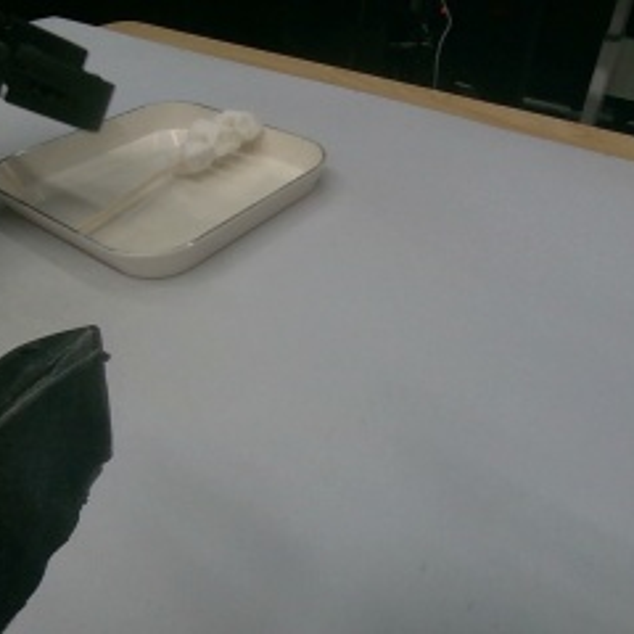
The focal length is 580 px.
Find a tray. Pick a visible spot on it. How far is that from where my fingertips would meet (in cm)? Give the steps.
Where the fingertips would meet: pixel (374, 350), depth ≈ 11.2 cm
Tray: pixel (149, 217), depth ≈ 31.3 cm
Ahead = object depth - fingertip depth = 31.3 - 11.2 = 20.1 cm
Right of the fingertips ≈ -10.7 cm
Down from the fingertips ≈ -6.0 cm
Distance = √(ahead² + right² + down²) = √(20.1² + (-10.7)² + (-6.0)²) = 23.5 cm
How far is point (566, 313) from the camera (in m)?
0.26
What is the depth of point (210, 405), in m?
0.21
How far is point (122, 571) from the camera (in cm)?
16.6
